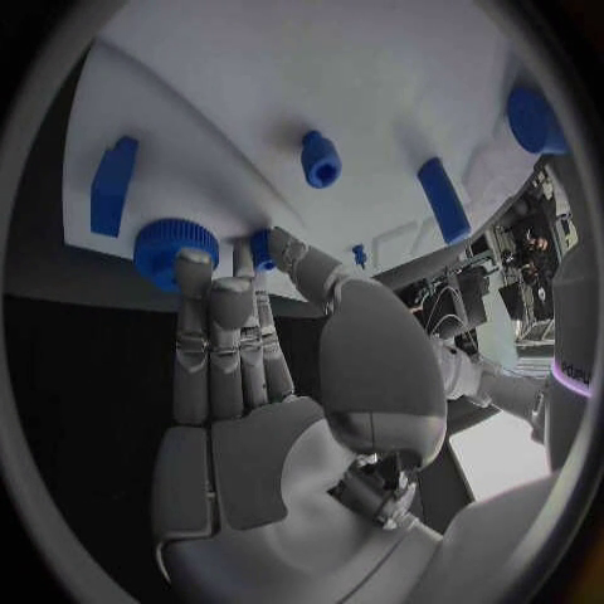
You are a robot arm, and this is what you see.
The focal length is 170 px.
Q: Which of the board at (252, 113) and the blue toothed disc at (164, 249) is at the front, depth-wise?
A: board
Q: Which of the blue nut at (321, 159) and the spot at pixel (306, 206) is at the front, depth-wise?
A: blue nut at (321, 159)
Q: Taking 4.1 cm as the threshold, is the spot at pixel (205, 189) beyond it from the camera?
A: Yes
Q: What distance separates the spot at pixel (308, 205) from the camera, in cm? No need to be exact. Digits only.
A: 9
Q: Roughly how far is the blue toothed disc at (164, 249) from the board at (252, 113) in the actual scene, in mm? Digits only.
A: 81
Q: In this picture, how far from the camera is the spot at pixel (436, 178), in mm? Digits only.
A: 63
